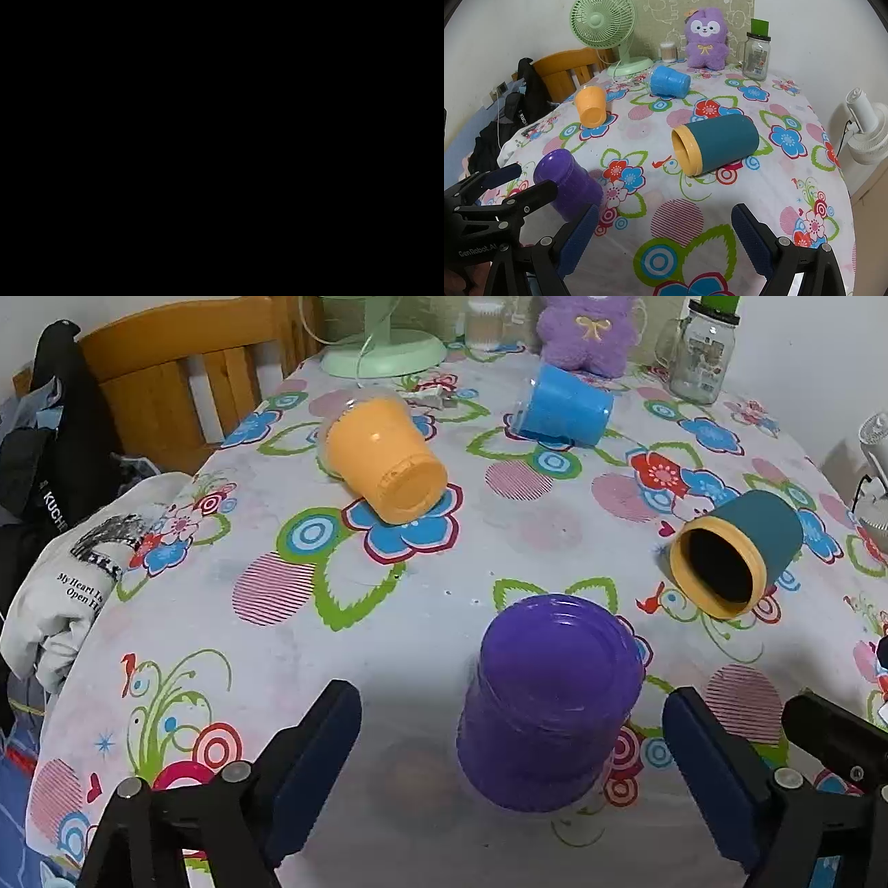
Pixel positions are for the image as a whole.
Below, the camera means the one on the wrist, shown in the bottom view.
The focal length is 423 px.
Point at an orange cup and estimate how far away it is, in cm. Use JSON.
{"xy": [385, 460], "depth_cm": 24.7}
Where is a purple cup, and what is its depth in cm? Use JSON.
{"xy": [552, 702], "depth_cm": 11.8}
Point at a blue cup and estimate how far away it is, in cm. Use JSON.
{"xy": [564, 412], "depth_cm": 34.4}
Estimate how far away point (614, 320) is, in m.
0.47
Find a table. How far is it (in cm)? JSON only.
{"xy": [396, 627], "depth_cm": 22.4}
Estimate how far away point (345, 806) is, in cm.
15.4
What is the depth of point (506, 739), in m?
0.13
